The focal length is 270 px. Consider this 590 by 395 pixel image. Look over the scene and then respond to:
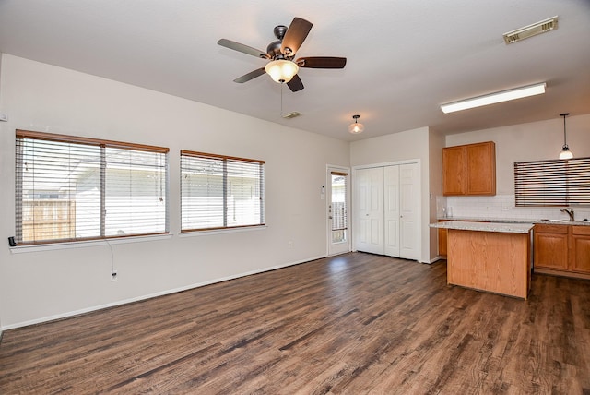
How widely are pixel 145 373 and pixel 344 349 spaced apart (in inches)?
64.1

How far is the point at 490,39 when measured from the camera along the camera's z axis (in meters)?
2.54

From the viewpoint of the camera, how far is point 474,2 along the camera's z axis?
2076 mm

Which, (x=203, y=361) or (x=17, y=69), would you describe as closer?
(x=203, y=361)

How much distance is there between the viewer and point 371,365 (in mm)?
2174

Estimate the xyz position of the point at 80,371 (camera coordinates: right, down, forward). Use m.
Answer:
(-1.68, 1.36, 2.12)

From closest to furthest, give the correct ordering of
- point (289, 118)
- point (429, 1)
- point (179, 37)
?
point (429, 1) → point (179, 37) → point (289, 118)

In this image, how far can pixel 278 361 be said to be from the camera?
224 cm

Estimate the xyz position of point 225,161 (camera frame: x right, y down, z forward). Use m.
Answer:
(-1.16, -0.59, 4.50)

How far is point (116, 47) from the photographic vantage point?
2.68m

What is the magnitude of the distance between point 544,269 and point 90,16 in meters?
7.27

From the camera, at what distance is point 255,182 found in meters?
4.94

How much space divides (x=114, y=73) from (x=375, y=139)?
5.13 m

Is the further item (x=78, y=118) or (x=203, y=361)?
(x=78, y=118)

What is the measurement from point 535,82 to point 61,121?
5748 mm

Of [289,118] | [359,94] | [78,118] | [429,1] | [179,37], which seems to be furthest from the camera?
[289,118]

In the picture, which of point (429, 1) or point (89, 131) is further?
point (89, 131)

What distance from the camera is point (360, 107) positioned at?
435cm

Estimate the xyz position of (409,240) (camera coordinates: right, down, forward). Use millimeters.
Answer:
(2456, 917, 5801)

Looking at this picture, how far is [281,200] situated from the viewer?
5285mm

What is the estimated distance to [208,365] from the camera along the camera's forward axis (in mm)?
2201

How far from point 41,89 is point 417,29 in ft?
12.8

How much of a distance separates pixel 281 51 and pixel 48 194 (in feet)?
9.79
